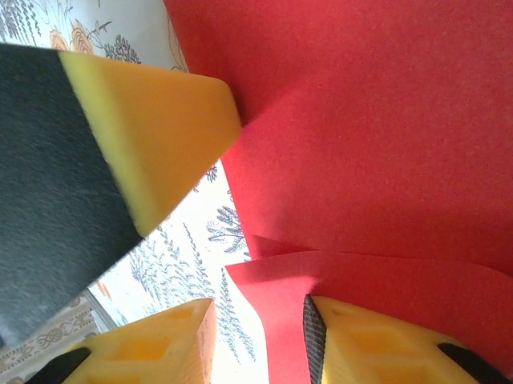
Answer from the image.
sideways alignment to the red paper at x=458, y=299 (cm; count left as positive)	-3.8
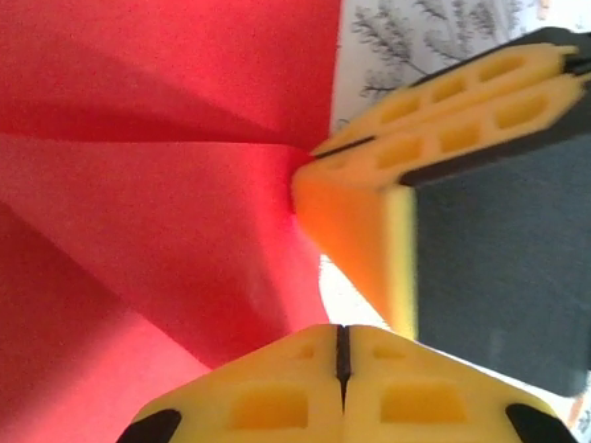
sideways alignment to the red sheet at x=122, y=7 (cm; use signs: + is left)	3.8
